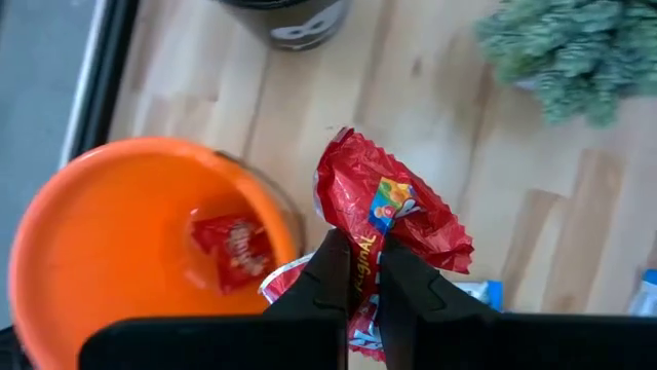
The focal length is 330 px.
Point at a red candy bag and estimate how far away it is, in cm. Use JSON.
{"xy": [229, 236], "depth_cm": 29.7}
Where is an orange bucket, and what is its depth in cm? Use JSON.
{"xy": [108, 266], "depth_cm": 24.4}
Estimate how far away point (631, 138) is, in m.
0.312
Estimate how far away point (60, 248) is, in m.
0.210
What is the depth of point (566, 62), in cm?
20.4
